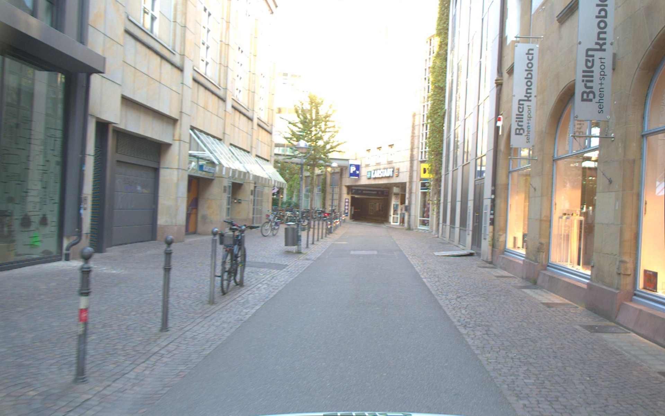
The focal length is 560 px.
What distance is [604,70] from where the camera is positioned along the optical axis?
814 cm

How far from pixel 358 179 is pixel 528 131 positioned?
37628 mm

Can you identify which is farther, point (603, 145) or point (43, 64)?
point (43, 64)

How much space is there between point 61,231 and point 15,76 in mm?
3090

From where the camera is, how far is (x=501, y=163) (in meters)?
15.8

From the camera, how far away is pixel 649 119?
7.62 metres

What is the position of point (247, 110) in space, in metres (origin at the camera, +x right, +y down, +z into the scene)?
(-4.52, -4.47, 27.83)

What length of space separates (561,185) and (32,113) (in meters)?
11.2

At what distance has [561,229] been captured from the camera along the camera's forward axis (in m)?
11.5

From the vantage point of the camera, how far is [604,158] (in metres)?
8.60

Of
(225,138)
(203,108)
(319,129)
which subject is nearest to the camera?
(203,108)

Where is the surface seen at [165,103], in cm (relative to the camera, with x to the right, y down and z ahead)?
(-529, -295, 1716)

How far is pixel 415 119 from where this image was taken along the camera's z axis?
128ft

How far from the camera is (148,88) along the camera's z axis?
52.2ft

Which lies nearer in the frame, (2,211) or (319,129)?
(2,211)

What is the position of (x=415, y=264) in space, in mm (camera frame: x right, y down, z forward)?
(2124, 1548, 15270)

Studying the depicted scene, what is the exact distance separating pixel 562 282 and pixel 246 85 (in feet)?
69.2

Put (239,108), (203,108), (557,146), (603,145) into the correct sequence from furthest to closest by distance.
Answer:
(239,108)
(203,108)
(557,146)
(603,145)

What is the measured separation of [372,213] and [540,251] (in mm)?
47697

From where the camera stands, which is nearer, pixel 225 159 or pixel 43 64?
pixel 43 64

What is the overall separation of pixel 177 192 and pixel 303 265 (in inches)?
234

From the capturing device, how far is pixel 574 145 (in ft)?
34.7

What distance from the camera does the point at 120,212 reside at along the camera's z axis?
1604 cm
